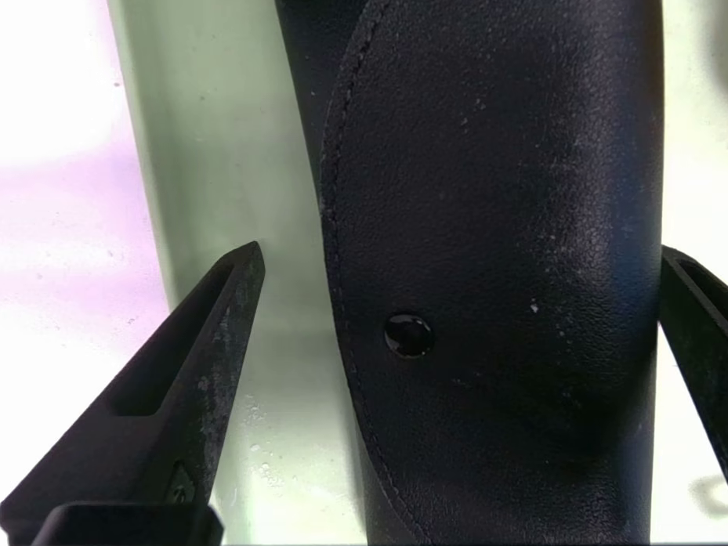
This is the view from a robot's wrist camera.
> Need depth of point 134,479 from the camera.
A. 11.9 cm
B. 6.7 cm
B.
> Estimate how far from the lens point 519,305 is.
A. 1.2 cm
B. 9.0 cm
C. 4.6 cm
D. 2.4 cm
B.
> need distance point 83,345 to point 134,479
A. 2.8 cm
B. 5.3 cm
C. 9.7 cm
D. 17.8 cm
C.
